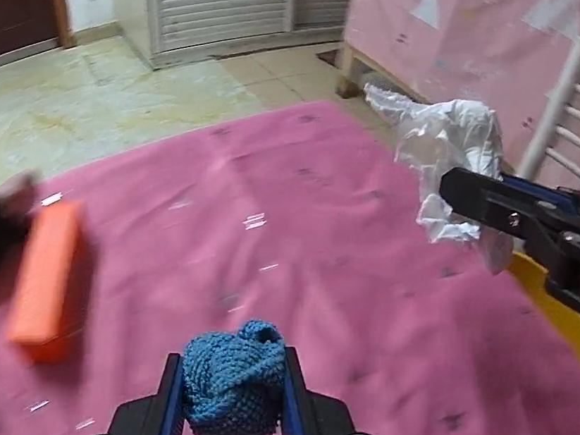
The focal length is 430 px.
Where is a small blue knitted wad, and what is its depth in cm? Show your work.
Position in the image: (233, 375)
Edges: (185, 383), (283, 381)
Apparent size = √((283 - 185)² + (383 - 381)²) = 98 px
Actual size ≈ 2.5 cm
Depth = focal length · actual size / apparent size = 430 · 2.5 / 98 = 11.0 cm
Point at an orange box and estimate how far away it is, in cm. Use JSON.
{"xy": [49, 305], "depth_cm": 19.3}
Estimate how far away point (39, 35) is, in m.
2.037
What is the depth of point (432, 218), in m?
0.155
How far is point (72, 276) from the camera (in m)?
0.215
